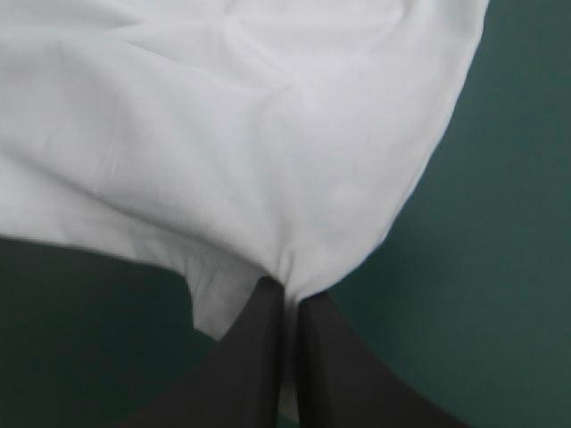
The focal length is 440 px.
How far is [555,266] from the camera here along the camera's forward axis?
218mm

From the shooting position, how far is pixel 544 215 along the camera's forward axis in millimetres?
220

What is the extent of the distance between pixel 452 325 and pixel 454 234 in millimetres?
46

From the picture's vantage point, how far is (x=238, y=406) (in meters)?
0.06

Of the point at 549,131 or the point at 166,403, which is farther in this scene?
the point at 549,131

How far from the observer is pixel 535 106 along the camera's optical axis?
0.730 feet

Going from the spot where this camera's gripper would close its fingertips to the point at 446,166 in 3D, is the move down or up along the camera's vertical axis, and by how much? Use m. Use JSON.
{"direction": "up", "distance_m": 0.046}

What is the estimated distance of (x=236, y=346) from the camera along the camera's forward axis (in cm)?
8.3

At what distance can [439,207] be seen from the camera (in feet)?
0.75

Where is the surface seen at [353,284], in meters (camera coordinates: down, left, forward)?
(0.049, -0.037, 0.235)

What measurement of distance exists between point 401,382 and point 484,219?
0.17m

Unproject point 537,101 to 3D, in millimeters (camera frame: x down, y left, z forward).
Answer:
(-46, -127, 222)

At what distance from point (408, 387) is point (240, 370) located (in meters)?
0.03

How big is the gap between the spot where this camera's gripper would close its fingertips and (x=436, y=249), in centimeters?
13.1

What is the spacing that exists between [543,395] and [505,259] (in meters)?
0.07

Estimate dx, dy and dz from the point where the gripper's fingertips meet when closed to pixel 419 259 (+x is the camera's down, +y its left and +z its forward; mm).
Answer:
(2, -69, 108)

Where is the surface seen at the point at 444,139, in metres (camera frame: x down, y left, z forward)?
(-0.028, -0.083, 0.228)

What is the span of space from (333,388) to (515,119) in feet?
0.66

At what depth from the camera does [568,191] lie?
0.22 metres

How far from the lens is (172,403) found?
64mm

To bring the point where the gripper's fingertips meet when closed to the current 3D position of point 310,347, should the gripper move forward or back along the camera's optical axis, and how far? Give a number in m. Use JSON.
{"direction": "back", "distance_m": 0.037}

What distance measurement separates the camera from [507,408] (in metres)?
0.22

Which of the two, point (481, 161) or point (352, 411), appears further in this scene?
point (481, 161)

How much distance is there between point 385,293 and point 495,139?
0.10 meters
